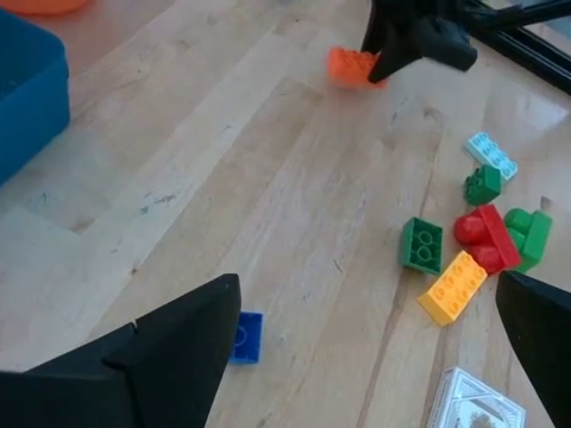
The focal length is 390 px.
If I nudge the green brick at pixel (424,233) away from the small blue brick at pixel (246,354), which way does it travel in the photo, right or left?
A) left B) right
B) right
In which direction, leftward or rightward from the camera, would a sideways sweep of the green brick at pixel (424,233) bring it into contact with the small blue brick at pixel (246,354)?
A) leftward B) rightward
A) leftward
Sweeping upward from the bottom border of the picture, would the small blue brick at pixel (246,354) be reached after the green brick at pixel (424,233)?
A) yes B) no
B) no
